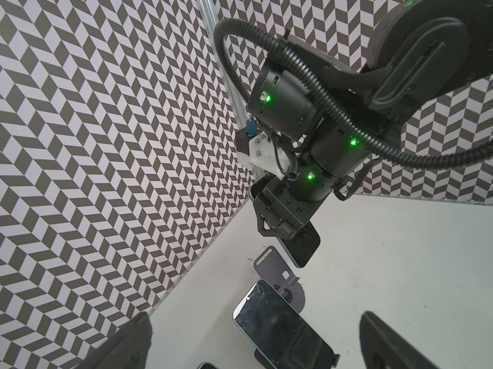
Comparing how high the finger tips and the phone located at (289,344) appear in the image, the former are higher.
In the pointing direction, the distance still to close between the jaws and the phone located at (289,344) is 11.8 cm.
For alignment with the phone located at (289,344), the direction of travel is right.
